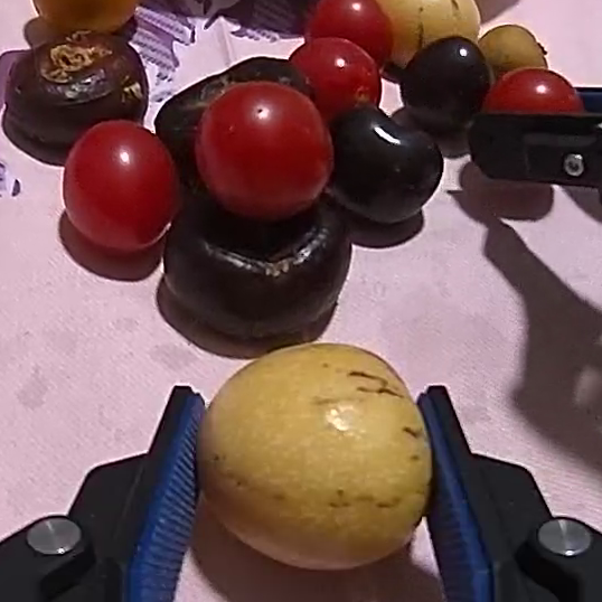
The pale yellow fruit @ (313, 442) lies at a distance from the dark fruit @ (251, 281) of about 5.1cm.
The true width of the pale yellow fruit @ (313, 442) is 3.7cm.
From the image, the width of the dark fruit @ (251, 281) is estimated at 2.5cm.
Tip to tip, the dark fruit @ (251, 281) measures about 4.0cm.
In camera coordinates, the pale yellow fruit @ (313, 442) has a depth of 9.7cm.
